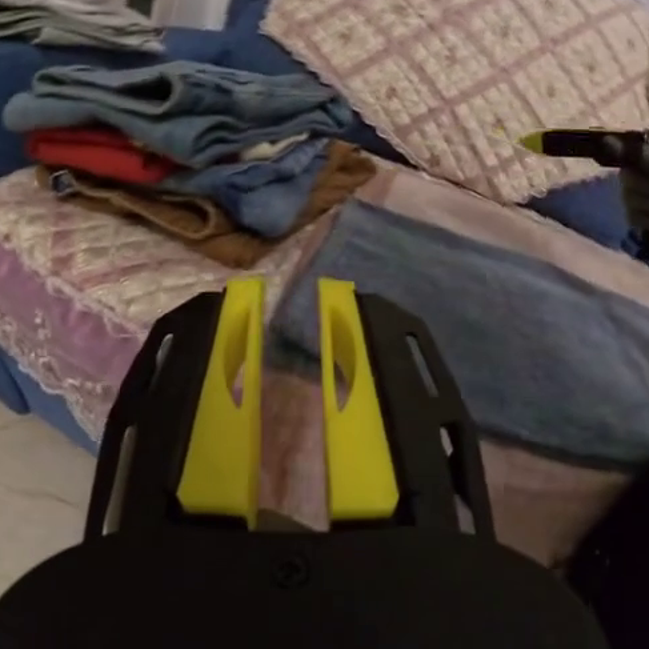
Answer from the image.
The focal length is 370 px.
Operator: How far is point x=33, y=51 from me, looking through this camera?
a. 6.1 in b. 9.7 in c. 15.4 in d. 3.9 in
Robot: c
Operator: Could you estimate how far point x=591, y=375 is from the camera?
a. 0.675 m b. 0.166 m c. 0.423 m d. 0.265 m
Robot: c
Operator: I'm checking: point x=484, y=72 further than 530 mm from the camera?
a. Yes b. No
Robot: a
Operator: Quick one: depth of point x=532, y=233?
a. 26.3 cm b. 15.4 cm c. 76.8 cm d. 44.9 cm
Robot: c
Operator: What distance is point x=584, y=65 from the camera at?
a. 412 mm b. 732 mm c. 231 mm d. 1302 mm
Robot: b
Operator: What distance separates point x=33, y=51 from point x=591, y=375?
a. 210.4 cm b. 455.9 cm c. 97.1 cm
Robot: c
